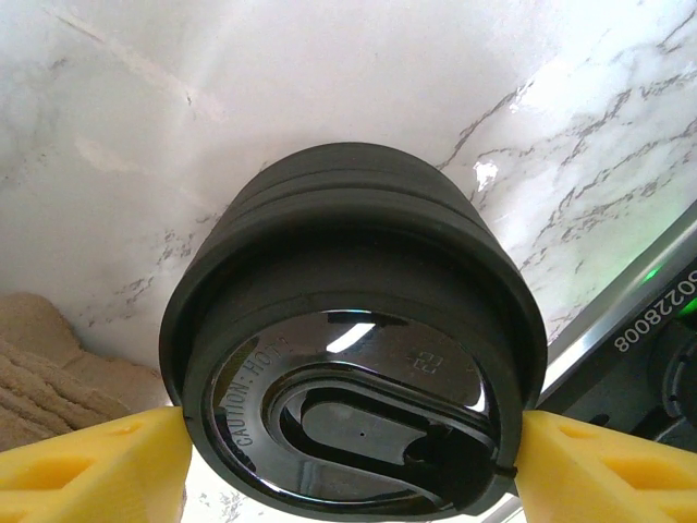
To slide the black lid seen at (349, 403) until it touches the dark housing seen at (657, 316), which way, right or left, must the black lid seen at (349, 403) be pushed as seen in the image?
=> right
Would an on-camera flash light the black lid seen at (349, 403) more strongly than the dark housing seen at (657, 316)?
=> yes
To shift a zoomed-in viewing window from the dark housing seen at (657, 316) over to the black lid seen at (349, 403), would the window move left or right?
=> left
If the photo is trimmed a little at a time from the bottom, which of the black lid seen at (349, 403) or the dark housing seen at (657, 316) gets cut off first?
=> the black lid
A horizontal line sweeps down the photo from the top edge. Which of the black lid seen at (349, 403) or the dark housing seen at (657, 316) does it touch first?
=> the dark housing
